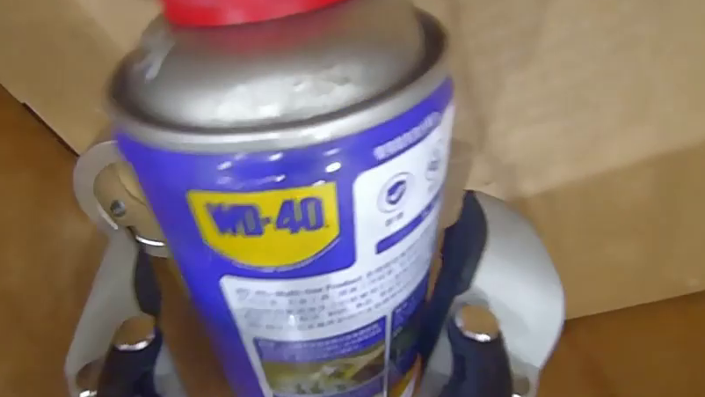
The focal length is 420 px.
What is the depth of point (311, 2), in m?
0.058
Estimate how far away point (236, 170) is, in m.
0.057
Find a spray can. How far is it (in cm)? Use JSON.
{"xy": [284, 111], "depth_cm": 5.6}
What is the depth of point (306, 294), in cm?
7.3
